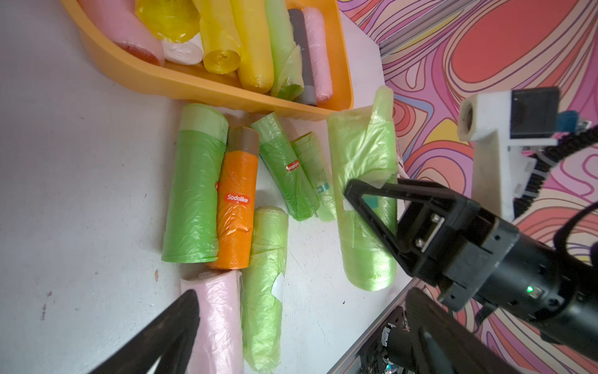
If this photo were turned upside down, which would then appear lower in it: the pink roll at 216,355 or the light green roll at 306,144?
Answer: The light green roll
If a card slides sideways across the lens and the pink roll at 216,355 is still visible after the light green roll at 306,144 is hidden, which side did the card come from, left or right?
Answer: Right
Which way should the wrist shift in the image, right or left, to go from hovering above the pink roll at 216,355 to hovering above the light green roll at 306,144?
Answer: Right
